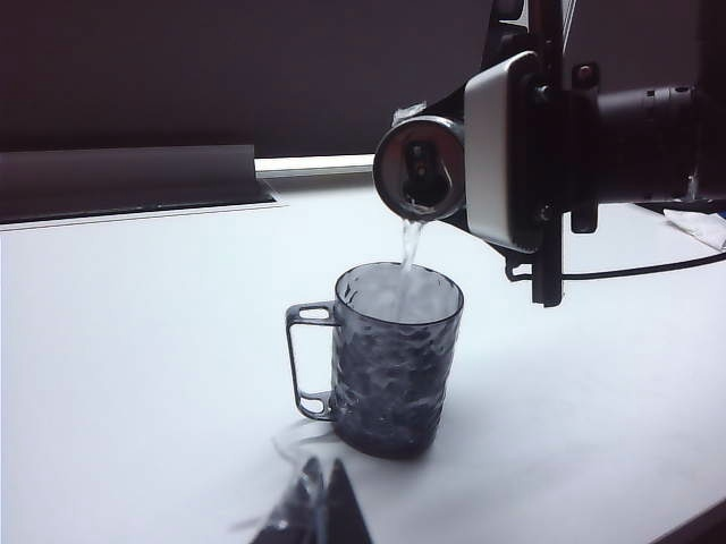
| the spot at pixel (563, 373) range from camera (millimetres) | 405 |
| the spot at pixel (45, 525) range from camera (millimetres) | 255 |
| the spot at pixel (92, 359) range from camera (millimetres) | 368 |
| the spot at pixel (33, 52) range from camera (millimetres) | 575 |
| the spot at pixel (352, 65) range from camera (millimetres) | 757 |
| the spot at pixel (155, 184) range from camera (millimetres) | 672 |
